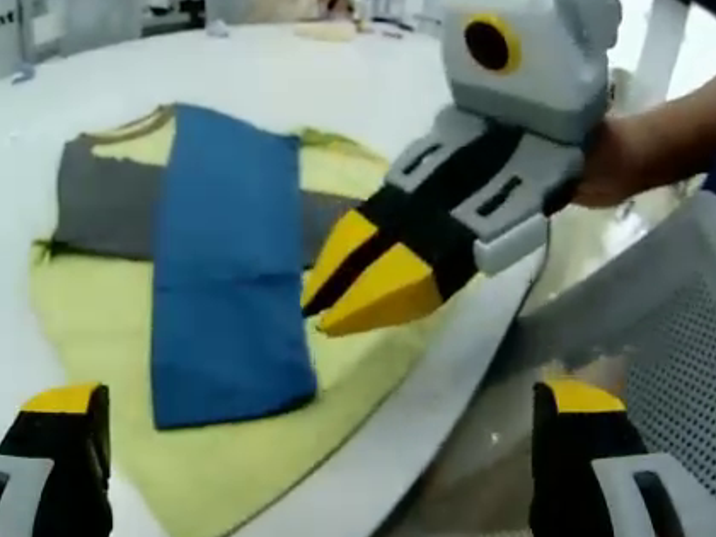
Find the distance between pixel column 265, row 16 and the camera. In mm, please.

1218 millimetres

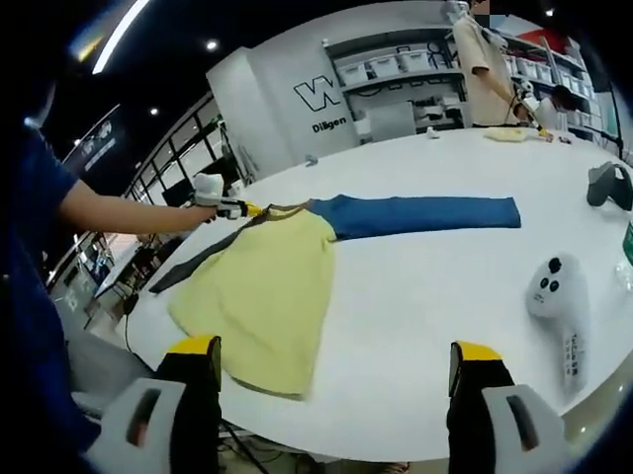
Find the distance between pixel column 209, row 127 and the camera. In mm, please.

2989 millimetres

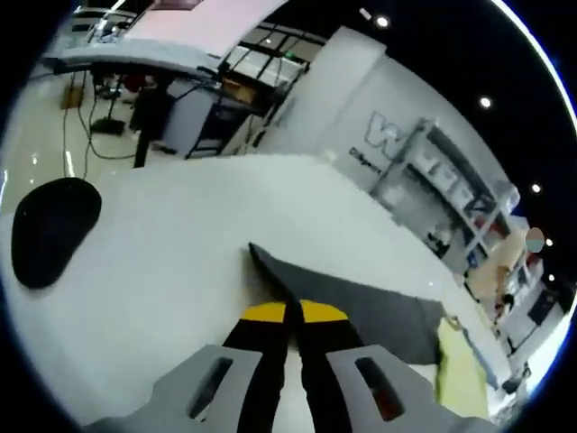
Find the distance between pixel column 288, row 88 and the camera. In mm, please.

2007 millimetres

